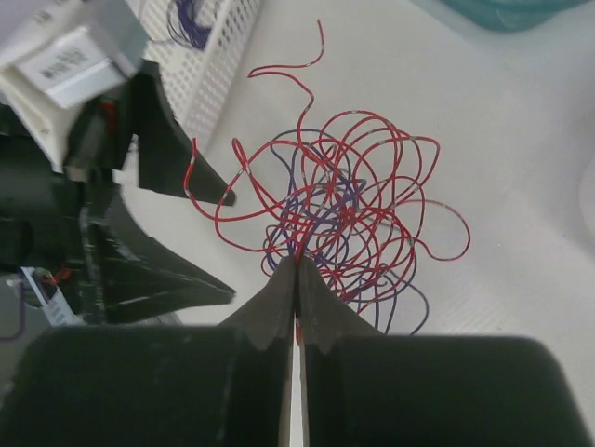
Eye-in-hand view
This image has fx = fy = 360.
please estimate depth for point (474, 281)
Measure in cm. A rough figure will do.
Around 34 cm
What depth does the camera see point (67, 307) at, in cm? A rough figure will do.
Around 49 cm
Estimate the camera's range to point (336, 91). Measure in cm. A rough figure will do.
Around 41 cm
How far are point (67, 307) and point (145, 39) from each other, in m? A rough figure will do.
Around 0.45 m
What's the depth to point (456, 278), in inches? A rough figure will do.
Around 14 in
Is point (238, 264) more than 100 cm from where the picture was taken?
No
